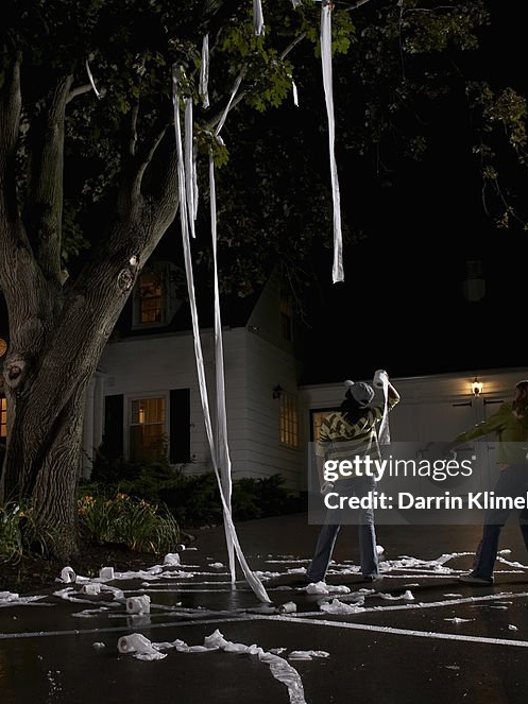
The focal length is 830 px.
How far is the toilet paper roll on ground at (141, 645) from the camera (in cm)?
438.3
